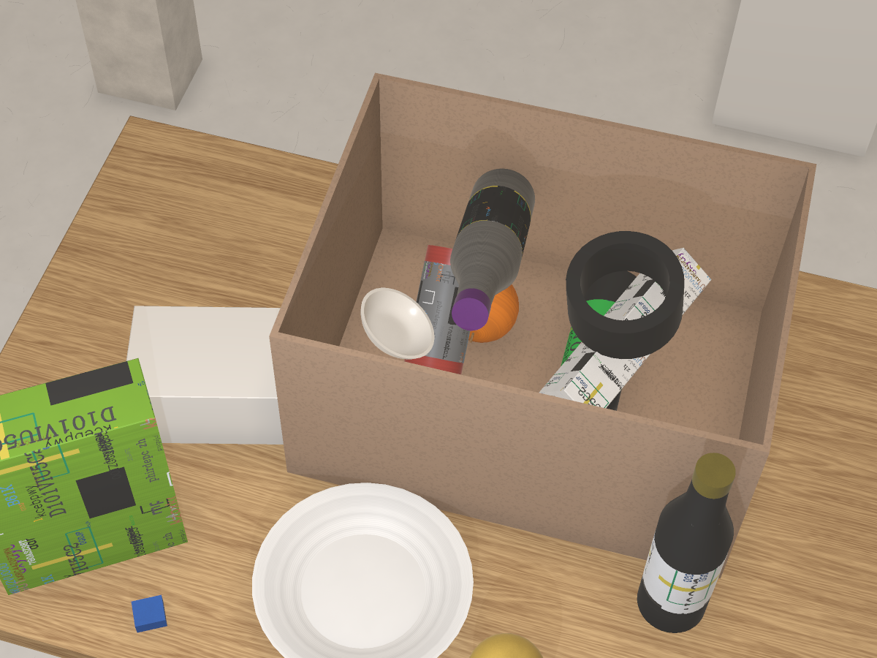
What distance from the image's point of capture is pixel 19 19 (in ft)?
9.207

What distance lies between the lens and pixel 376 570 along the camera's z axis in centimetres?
133.0

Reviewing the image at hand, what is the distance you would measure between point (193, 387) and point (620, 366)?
377 mm

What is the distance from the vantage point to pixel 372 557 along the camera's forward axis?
1337mm

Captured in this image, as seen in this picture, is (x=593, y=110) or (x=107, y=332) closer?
(x=107, y=332)

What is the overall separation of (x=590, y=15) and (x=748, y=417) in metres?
1.624

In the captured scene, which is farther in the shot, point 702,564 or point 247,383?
point 247,383

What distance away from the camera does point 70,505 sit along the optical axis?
1232 mm

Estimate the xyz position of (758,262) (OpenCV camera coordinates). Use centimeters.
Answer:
(30.3, -6.3, 143.7)

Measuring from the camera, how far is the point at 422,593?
1.318 m

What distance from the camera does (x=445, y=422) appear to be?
4.079ft

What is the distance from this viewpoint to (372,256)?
1.528m

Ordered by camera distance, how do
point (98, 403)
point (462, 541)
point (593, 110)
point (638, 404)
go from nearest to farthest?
point (98, 403) < point (462, 541) < point (638, 404) < point (593, 110)

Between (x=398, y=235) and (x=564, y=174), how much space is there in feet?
0.698

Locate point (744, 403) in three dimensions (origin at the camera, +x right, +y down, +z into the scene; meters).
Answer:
(0.289, 0.070, 1.436)

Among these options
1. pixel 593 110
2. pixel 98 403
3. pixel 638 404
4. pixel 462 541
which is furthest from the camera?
pixel 593 110

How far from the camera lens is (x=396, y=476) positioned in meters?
1.340

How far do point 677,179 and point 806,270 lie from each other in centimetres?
119.7

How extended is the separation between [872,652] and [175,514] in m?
0.608

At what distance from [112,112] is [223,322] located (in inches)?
55.12

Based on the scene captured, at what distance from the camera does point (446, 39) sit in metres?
2.794

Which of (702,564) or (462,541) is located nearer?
(702,564)

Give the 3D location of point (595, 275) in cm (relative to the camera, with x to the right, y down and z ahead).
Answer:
(13.9, -4.8, 134.6)
